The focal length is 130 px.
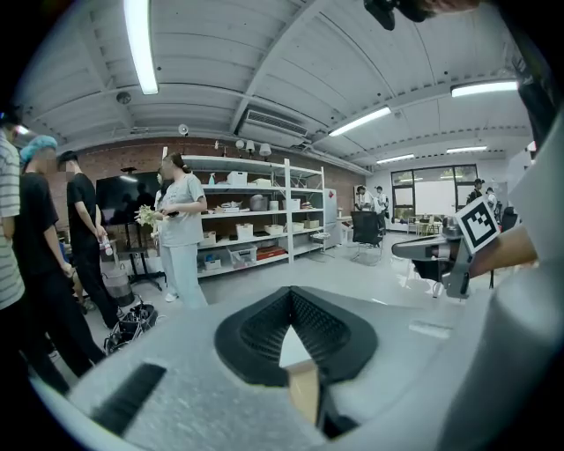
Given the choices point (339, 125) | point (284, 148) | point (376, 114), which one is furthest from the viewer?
point (284, 148)

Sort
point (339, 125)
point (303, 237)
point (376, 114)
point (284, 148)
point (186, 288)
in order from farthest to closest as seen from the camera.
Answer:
point (303, 237)
point (284, 148)
point (339, 125)
point (376, 114)
point (186, 288)

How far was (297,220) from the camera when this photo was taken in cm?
321.0

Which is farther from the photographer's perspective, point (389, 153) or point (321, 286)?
point (389, 153)

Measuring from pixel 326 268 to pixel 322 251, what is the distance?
2.858ft

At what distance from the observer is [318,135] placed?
281.9 cm

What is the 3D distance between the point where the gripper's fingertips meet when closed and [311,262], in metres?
2.552

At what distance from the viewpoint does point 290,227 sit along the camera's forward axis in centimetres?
245.9

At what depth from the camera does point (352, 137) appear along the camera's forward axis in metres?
2.908

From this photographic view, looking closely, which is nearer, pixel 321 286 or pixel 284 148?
pixel 321 286

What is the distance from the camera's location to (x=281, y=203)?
2.994 m

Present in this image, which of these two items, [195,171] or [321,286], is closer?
[321,286]

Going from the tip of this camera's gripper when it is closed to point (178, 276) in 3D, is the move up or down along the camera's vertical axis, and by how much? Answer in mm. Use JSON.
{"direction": "down", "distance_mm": 397}

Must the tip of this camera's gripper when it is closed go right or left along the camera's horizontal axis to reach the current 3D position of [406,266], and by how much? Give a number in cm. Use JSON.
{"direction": "right", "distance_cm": 212.6}

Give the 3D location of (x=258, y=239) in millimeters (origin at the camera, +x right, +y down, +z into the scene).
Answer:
(-459, 284, 2125)

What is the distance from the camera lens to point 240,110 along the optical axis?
170.2cm

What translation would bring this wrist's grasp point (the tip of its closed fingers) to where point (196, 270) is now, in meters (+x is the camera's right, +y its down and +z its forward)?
(-0.807, 0.381, 0.890)

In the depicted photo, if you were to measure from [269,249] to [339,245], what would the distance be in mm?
2022

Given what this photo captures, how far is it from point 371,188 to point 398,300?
5.431m

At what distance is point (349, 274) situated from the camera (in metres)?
1.918

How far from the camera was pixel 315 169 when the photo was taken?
3610mm

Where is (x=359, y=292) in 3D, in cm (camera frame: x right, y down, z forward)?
(90.7, 89.7, 143.6)

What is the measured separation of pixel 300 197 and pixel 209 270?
8.374 feet

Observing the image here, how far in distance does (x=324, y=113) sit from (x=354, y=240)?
253.5 cm

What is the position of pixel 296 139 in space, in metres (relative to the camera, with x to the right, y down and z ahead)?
(0.207, -1.770, 2.590)

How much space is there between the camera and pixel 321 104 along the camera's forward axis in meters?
1.856

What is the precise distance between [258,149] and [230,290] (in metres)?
2.705
